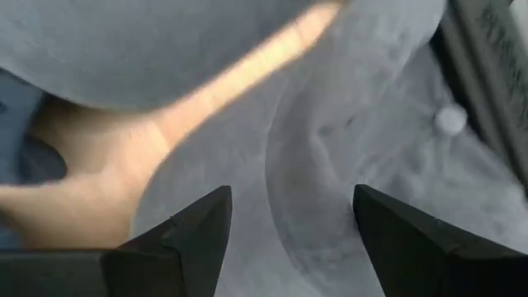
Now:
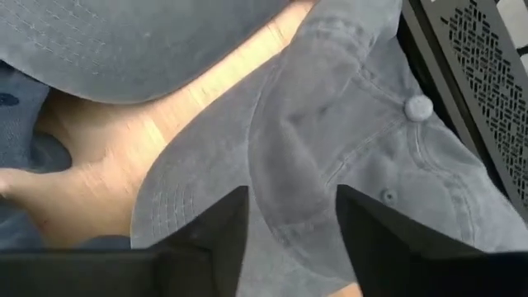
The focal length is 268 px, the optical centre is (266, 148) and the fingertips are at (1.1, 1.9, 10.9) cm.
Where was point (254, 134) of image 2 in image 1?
[272, 148]
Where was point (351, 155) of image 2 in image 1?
[373, 169]
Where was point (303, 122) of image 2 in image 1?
[328, 137]
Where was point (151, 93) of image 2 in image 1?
[156, 97]
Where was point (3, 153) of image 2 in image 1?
out of view
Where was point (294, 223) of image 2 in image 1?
[316, 249]
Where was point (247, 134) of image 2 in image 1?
[265, 144]
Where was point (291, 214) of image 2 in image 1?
[313, 238]
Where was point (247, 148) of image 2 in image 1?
[264, 161]
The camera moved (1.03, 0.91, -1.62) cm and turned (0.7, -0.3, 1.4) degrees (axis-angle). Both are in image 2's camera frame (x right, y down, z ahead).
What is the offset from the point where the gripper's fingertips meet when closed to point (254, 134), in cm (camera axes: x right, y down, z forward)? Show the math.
Match in image 1: (272, 148)
Lens distortion: small
Corrected for the turn = (272, 148) rotated by (-0.7, 0.3, -1.4) degrees = (273, 151)
Disparity in x = 273 - 254 = 19 px
Pixels from centre = 273 - 266 = 7 px
Depth = (focal length × move right - pixels from centre × move ahead) / disparity = (268 × 1.03 - 7 × (-1.62)) / 19 = (276.04 - (-11.34)) / 19 = 287.38 / 19 = 15.1 cm
Right of the camera = (x - centre x) × depth / focal length = (254 - 266) × 15.1 / 268 = -0.7 cm
Down from the camera = (y - centre y) × depth / focal length = (134 - 148) × 15.1 / 268 = -0.8 cm
From the fingertips = (right, down, depth) - fingertips = (-0.7, -0.8, 15.1) - (1.1, 1.9, 10.9) = (-1.8, -2.7, 4.2) cm
Would the fingertips close on that exact spot? no
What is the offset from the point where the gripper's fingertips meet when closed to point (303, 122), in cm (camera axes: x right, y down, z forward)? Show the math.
Match in image 1: (328, 137)
Lens distortion: small
Corrected for the turn = (328, 137) rotated by (-0.7, 0.3, -1.4) degrees = (329, 139)
Disparity in x = 329 - 303 = 26 px
Pixels from centre = 329 - 266 = 63 px
Depth = (focal length × move right - pixels from centre × move ahead) / disparity = (268 × 1.03 - 63 × (-1.62)) / 26 = (276.04 - (-102.06)) / 26 = 378.1 / 26 = 14.5 cm
Right of the camera = (x - centre x) × depth / focal length = (303 - 266) × 14.5 / 268 = 2.0 cm
Down from the camera = (y - centre y) × depth / focal length = (122 - 148) × 14.5 / 268 = -1.4 cm
From the fingertips = (right, down, depth) - fingertips = (2.0, -1.4, 14.5) - (1.1, 1.9, 10.9) = (0.9, -3.3, 3.6) cm
Would the fingertips close on that exact spot? no
